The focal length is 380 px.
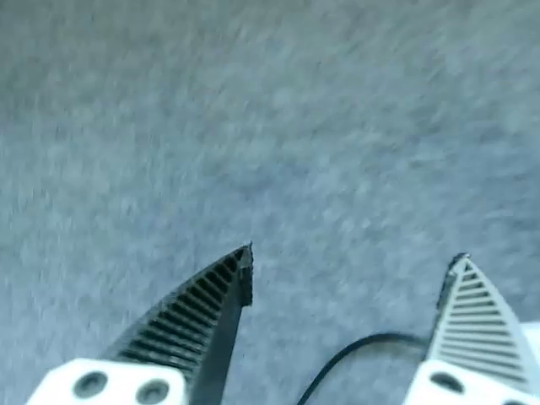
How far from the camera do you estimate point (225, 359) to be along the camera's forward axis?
4.11 inches

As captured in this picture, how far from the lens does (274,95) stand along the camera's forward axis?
0.257m

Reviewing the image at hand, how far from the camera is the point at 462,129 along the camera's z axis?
212 millimetres

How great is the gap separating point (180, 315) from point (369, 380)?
0.155 meters

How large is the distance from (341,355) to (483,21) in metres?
0.207

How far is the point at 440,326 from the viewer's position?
92 mm

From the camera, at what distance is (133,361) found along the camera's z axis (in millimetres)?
81

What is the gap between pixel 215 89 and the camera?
27.4cm

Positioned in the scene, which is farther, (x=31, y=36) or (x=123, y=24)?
(x=31, y=36)

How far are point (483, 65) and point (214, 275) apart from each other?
0.643 ft

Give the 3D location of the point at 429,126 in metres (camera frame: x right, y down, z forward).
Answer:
(0.092, -0.043, 0.219)

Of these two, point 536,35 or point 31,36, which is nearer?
point 536,35

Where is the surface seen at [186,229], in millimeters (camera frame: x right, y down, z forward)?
(-58, 19, 267)

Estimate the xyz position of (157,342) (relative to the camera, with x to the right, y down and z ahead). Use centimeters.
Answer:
(-2.6, 3.2, 8.7)

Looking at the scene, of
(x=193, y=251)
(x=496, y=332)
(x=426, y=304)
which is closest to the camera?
(x=496, y=332)

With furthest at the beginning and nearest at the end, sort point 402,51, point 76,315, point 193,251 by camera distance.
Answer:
point 76,315, point 193,251, point 402,51

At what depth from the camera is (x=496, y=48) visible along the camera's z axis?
0.699 ft

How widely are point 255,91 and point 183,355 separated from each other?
0.687 feet

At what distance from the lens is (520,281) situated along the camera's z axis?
0.193 metres

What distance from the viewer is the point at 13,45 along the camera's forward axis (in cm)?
35.9

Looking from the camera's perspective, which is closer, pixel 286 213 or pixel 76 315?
pixel 286 213

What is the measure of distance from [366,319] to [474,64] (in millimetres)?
156

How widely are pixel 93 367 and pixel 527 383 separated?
86 mm
